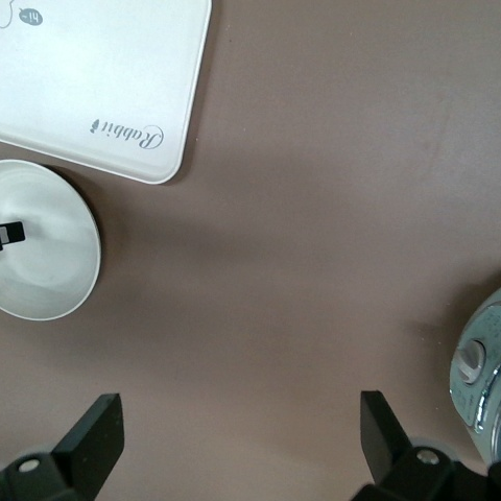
- In the image, is the plate at [42, 277] up or down from the tray at [86, 82]?
- Down.
- Is the plate at [42, 277] farther right than the robot hand?
- Nope.
- From the tray at [86, 82], is the gripper toward the right or left edge of the image?
- Right.
